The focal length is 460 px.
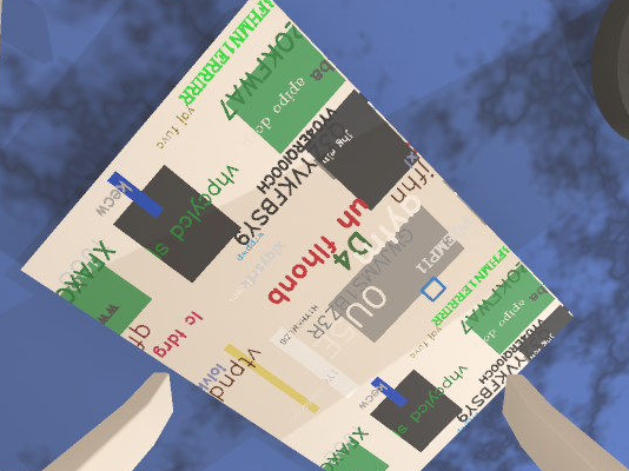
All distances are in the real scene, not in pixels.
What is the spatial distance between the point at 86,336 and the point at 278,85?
147 mm

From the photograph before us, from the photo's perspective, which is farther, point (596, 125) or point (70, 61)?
point (596, 125)

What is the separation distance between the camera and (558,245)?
242mm

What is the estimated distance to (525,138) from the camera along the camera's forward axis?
0.225m

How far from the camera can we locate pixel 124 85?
0.650 ft

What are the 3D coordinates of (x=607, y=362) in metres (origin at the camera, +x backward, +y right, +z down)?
(-0.265, 0.177, 0.077)

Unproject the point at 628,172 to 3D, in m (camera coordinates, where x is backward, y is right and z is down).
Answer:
(-0.237, 0.168, -0.034)

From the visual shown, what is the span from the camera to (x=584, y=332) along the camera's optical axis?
0.845 ft

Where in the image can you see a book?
[300, 261]

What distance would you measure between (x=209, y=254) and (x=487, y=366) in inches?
5.96

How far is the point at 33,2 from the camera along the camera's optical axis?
187 mm

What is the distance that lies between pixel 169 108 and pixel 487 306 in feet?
0.560

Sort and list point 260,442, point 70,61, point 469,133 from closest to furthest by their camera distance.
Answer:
point 70,61
point 469,133
point 260,442

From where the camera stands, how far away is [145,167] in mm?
188

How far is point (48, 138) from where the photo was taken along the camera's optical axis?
199 mm

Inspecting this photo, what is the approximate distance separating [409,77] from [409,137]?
2.7 cm

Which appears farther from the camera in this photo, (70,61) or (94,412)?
(94,412)

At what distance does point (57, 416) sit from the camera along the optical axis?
0.751 ft
